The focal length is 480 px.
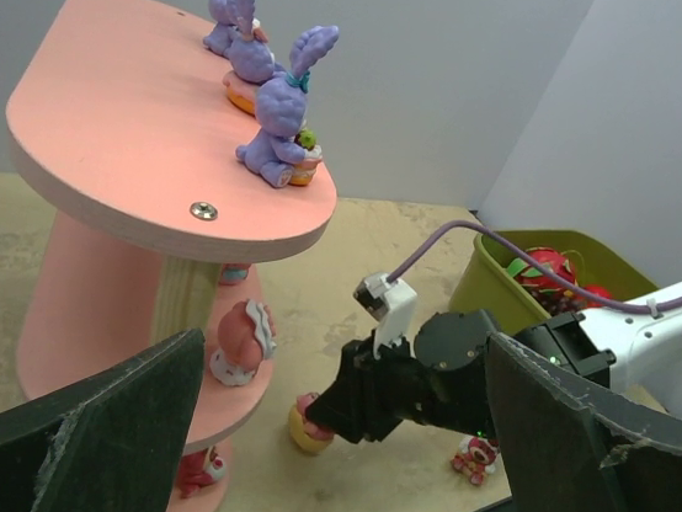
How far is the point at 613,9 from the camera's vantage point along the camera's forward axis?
98.8cm

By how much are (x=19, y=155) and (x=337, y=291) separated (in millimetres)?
622

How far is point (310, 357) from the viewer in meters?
0.679

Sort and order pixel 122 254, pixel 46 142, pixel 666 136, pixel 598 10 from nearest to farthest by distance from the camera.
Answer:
pixel 46 142 → pixel 122 254 → pixel 666 136 → pixel 598 10

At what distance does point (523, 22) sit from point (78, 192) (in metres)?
1.040

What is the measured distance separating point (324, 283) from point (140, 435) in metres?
0.717

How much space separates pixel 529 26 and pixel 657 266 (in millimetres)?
568

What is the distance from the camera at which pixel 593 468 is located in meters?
0.076

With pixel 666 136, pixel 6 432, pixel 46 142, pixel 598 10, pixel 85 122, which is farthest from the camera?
pixel 598 10

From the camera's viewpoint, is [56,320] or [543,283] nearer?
[56,320]

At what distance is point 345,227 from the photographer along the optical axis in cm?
100.0

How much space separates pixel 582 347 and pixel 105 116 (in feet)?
1.262

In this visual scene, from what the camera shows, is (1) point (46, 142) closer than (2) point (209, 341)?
Yes

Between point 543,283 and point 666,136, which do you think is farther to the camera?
point 666,136

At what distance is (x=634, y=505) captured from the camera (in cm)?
6.4

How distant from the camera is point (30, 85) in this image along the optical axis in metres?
0.265

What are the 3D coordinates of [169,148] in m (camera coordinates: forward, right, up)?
(0.271, -0.095, 0.060)

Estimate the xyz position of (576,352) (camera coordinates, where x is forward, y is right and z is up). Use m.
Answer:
(0.385, 0.196, -0.080)

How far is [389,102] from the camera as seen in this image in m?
0.992

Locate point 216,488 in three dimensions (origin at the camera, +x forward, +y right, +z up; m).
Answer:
(0.465, -0.120, -0.224)

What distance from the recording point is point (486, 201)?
1308 mm

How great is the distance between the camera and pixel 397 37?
35.64 inches

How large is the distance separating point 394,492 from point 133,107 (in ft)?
1.585
